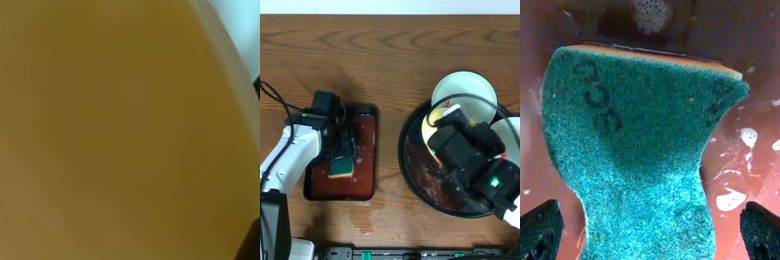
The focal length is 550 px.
Along the viewing direction, how far away is the spot at (96,218) (cm)? Just the number. 11.9
Along the viewing direction, how far away is the spot at (242,225) (cm)? Just the number. 10.0
Along the viewing direction, how far away is the spot at (217,165) (cm)? Just the number. 10.0
Along the viewing direction, how far away is the spot at (217,225) (cm)? Just the number. 10.4
Along the viewing direction, how far away is the spot at (150,224) (cm)? Just the number. 11.3
Along the viewing direction, how far away is the spot at (242,160) (cm)? Just the number. 9.7
Where along the depth axis is the spot at (233,249), counting from the camera (cm)? Just the number. 10.3
